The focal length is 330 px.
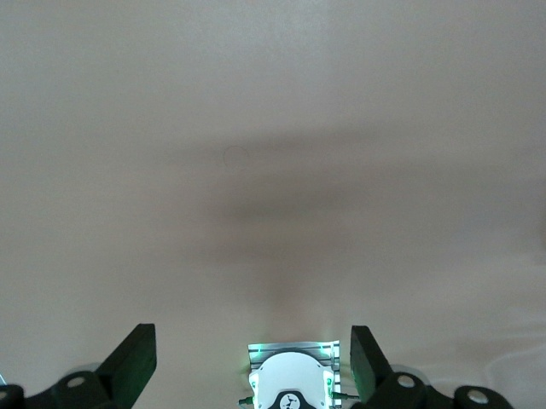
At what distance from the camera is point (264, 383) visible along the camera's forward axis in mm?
675

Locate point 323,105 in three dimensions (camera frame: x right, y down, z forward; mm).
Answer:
(74, -160, 511)

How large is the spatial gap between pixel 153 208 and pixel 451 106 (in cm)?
52.3

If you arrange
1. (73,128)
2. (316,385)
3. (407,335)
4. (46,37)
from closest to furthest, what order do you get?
(46,37) < (73,128) < (316,385) < (407,335)

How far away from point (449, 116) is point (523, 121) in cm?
11.8

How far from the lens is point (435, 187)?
1.852 ft

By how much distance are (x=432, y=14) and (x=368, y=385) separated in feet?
1.675

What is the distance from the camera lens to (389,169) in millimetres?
553

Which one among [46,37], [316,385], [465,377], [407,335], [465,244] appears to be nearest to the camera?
[46,37]

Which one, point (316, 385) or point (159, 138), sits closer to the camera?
point (159, 138)

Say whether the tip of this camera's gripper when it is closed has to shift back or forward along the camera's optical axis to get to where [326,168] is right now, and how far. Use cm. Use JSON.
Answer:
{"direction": "forward", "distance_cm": 38.9}

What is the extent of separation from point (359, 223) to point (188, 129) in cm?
33.5

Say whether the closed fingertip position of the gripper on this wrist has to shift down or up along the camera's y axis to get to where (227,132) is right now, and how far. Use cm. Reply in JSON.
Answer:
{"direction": "up", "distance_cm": 18.4}

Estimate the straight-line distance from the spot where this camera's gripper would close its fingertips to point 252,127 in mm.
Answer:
412

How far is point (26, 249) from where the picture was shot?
0.630 meters

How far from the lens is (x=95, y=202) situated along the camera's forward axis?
58.8 centimetres

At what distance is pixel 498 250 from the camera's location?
613mm

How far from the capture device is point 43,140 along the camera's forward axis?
0.542 m

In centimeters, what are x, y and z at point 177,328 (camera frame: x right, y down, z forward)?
(-21.0, 25.9, 70.8)

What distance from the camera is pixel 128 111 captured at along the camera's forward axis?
520 mm

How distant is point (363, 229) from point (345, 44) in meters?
0.308

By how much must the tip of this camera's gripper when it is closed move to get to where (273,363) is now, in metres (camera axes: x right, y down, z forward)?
(0.006, 0.265, 0.529)

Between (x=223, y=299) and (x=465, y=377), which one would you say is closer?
(x=223, y=299)

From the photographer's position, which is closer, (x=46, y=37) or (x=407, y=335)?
(x=46, y=37)

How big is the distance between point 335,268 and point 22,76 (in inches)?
24.00

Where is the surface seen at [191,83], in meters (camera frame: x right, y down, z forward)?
(-0.128, -0.190, 0.502)

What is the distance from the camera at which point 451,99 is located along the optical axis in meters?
0.504
